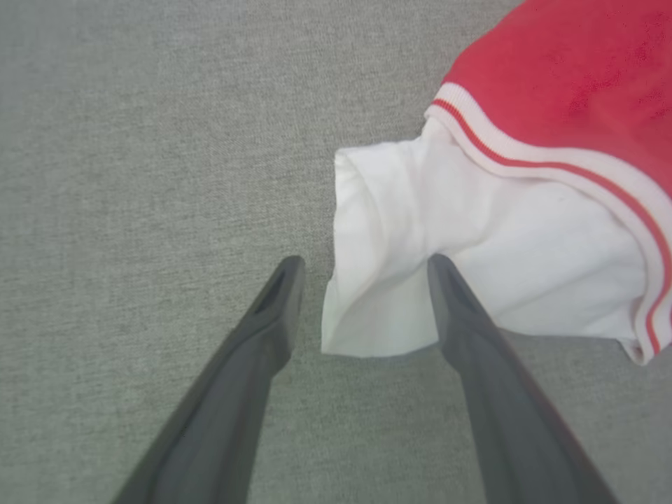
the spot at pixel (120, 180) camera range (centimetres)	15.4
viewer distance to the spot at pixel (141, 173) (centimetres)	15.3
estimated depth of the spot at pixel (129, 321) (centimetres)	14.2
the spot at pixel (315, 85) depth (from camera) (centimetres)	15.5
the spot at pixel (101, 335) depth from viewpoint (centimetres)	14.2
